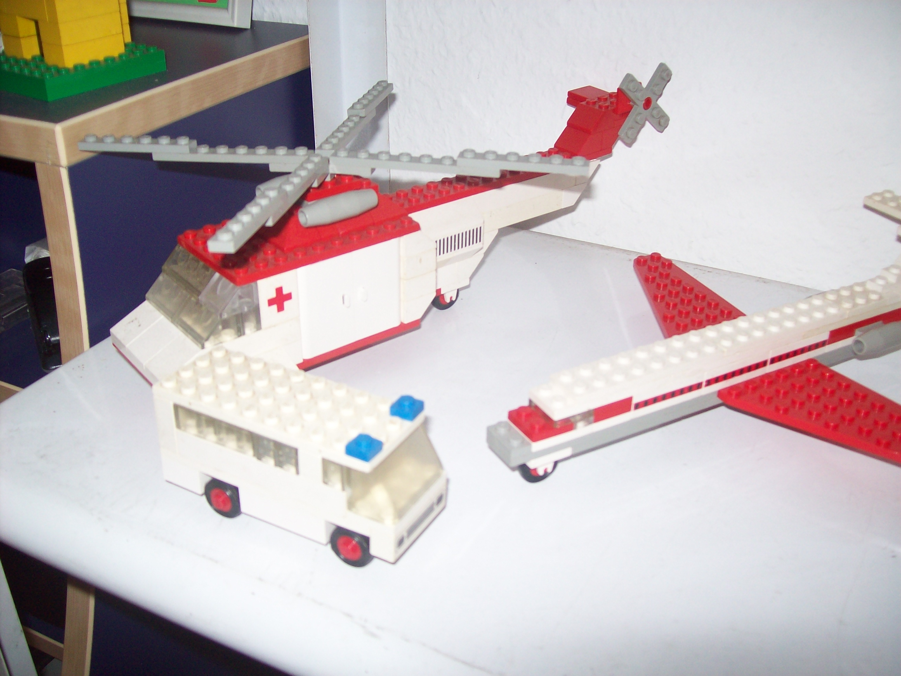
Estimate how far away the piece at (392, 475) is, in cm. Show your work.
Edge pixels: (348, 507), (438, 457)
Physical size ≈ 3.0 cm
Apparent size = √((438 - 348)² + (507 - 457)²) = 103 px
Focal length ≈ 940 px
Depth = focal length × physical size / apparent size = 940 × 3.0 / 103 = 27.4 cm
